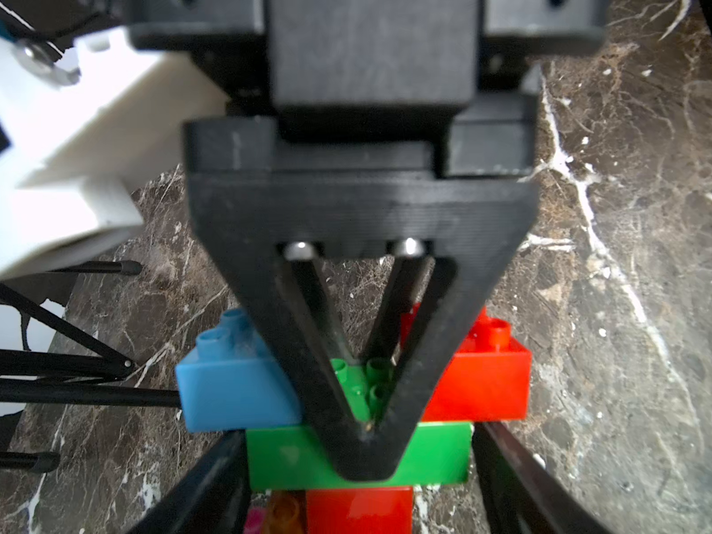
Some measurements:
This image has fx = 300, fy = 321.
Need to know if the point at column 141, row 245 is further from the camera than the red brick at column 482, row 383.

Yes

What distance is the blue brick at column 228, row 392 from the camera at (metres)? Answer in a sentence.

From where the picture was taken, the blue brick at column 228, row 392 is about 0.080 metres away.

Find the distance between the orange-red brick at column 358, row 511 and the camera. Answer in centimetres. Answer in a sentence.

The distance between the lens and the orange-red brick at column 358, row 511 is 9.0 centimetres.

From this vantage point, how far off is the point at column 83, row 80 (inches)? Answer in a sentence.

The point at column 83, row 80 sits 2.9 inches from the camera.

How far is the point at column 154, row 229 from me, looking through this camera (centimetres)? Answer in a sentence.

From where the picture was taken, the point at column 154, row 229 is about 40.6 centimetres away.

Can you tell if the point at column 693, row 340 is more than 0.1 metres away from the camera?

Yes

